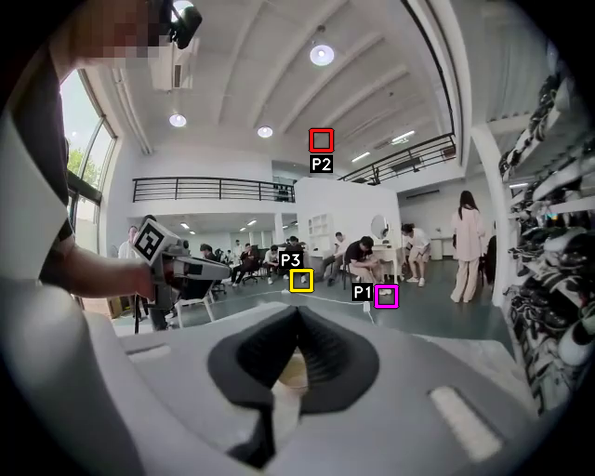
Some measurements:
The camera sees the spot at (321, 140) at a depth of 6.9m.
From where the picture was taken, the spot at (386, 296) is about 2.2m away.
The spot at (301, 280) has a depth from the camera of 4.0m.
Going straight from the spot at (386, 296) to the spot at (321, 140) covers 8.0m.
